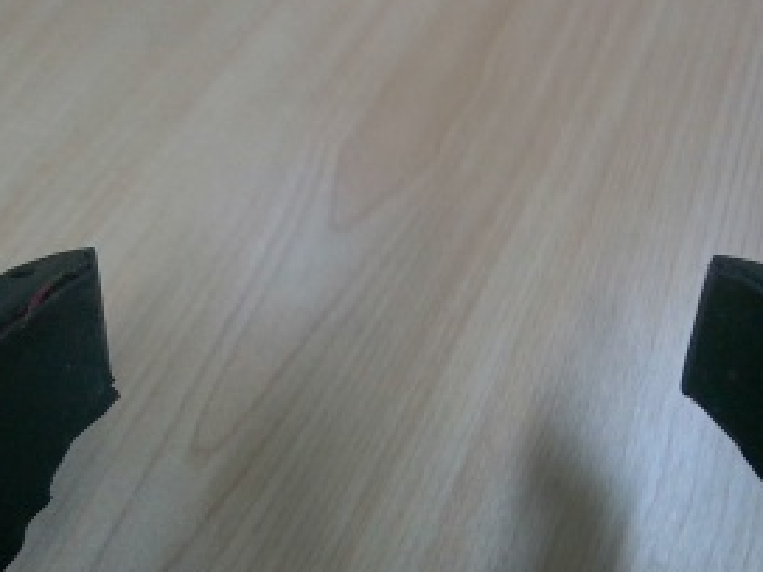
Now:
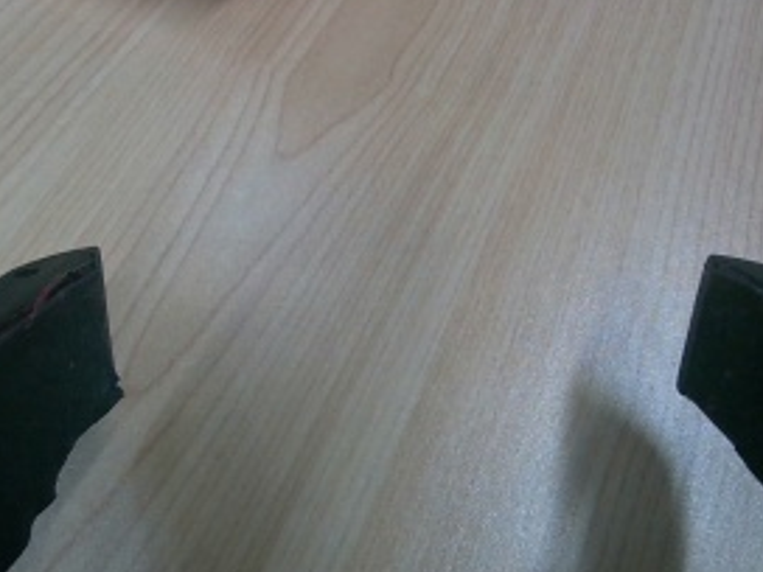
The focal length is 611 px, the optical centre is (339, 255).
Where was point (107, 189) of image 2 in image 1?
[178, 256]
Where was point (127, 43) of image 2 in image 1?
[193, 114]
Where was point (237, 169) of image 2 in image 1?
[295, 239]
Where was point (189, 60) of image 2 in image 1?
[250, 131]
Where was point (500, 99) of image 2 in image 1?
[540, 173]
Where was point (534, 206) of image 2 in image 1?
[572, 279]
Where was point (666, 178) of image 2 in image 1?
[698, 253]
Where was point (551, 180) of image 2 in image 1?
[588, 255]
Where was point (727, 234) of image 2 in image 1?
hidden
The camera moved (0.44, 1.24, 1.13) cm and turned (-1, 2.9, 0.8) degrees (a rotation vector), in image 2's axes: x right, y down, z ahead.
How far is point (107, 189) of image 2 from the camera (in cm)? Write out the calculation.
In image 1: (178, 256)
Lens distortion: small
Without the rotation = (178, 256) rotated by (1, -2.9, -0.8) degrees = (144, 248)
Parallax in y = 248 - 189 = 59 px
Pixels from centre = 248 - 255 = -7 px
Depth = (focal length * move down - pixels from centre * move ahead) / parallax = (611 * 1.24 - (-7) * 1.13) / 59 = (757.64 - (-7.91)) / 59 = 765.55 / 59 = 13.0 cm
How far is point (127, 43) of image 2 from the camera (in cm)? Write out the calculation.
In image 1: (193, 114)
Lens distortion: small
Without the rotation = (193, 114) rotated by (1, -2.9, -0.8) degrees = (157, 103)
Parallax in y = 103 - 43 = 60 px
Pixels from centre = 103 - 255 = -152 px
Depth = (focal length * move down - pixels from centre * move ahead) / parallax = (611 * 1.24 - (-152) * 1.13) / 60 = (757.64 - (-171.76)) / 60 = 929.4 / 60 = 15.5 cm
